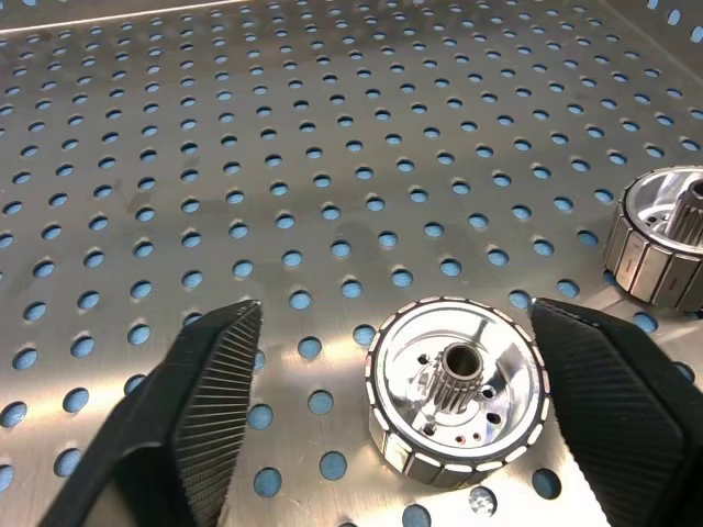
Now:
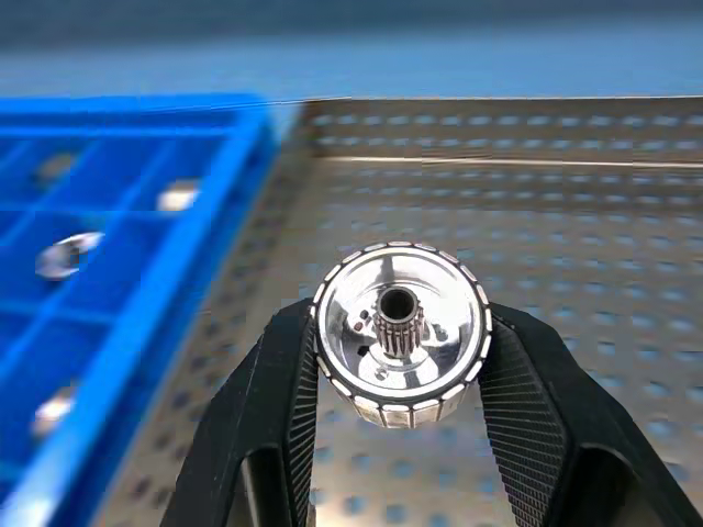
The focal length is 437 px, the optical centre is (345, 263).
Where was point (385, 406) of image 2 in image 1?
moved
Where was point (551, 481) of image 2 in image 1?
on the gripper
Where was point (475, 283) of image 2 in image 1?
moved
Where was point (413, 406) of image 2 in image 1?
moved
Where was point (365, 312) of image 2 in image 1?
moved
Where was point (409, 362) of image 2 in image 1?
moved
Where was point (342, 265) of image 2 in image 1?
moved
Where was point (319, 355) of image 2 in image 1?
on the gripper
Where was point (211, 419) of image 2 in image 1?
on the gripper
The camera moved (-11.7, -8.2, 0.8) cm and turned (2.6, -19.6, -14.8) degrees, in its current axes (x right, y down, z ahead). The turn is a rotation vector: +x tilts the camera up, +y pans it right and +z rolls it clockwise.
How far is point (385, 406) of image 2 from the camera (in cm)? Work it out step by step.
Match in image 1: it moved, so can't triangulate
Depth ≈ 7.7 cm
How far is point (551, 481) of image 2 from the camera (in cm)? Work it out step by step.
Match in image 1: it moves with the camera, so can't triangulate
Depth ≈ 6.2 cm
